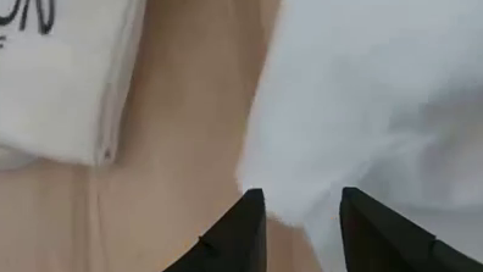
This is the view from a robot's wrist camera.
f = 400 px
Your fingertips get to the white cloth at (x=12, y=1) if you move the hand 15.4cm left, 5.3cm up and 13.5cm forward.
